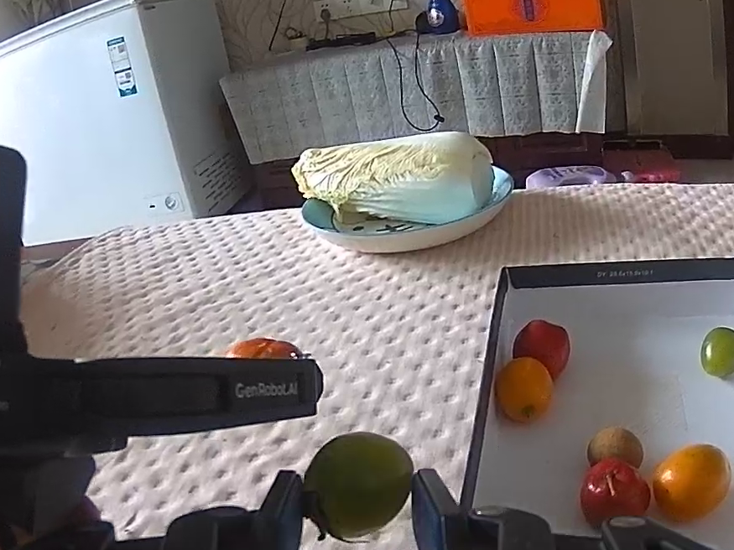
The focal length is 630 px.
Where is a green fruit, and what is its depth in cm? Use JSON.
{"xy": [358, 486], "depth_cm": 12.9}
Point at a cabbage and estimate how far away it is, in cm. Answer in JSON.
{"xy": [398, 176], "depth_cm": 53.8}
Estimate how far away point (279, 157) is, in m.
2.01
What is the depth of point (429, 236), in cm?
50.8
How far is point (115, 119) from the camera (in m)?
1.81
